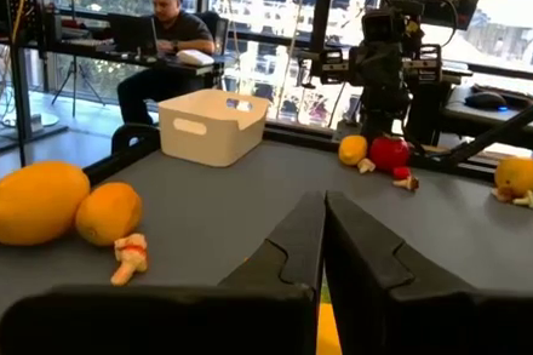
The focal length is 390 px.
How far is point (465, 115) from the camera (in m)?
0.990
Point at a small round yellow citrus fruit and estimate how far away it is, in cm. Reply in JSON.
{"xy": [520, 172], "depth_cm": 64.0}
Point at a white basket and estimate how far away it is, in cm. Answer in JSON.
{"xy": [210, 119], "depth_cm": 58.4}
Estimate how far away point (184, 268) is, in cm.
37.9
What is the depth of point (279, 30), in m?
3.371
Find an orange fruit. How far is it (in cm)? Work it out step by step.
Pixel: (108, 216)
Endpoints: (85, 238), (133, 190)
Apparent size = sqrt((133 - 85)^2 + (238 - 190)^2) = 68 px
Physical size ≈ 6.5 cm
Depth = focal length * physical size / apparent size = 390 * 6.5 / 68 = 37.3 cm
